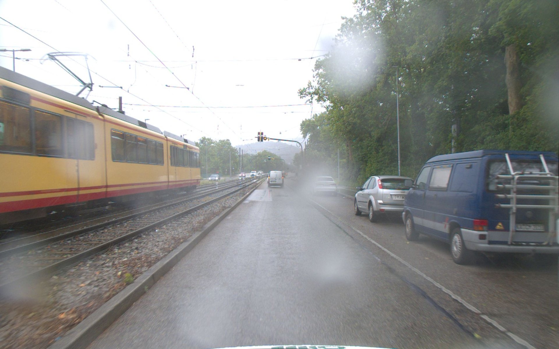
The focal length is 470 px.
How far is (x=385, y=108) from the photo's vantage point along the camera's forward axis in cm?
4512

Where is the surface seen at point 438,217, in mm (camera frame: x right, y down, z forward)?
(3131, 890, 9531)

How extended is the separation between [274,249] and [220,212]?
769 centimetres

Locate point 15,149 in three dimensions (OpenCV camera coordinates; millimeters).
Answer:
(-6133, -474, 10740)

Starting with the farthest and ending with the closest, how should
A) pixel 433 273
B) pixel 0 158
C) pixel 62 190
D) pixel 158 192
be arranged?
1. pixel 158 192
2. pixel 62 190
3. pixel 0 158
4. pixel 433 273

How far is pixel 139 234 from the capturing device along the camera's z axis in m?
11.5

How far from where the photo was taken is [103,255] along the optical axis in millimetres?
8462

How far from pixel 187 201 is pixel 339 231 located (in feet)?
46.2

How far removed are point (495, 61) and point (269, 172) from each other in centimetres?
3218

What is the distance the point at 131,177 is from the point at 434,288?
15322 millimetres

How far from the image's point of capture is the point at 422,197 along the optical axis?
34.6ft

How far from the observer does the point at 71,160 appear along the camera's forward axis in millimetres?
13680

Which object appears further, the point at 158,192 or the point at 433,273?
the point at 158,192

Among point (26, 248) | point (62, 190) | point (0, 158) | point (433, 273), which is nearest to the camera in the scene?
point (433, 273)

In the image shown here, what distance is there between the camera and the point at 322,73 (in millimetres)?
46541

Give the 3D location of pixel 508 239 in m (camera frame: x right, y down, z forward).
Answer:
(3.28, 0.95, 6.88)

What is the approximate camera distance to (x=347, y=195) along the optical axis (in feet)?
107

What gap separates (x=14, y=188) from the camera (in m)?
10.6

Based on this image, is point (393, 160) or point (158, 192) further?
point (393, 160)

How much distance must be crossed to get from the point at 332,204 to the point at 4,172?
1611 cm

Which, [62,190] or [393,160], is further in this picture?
[393,160]

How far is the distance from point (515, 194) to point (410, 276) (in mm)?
2148

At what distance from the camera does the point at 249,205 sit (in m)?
22.1
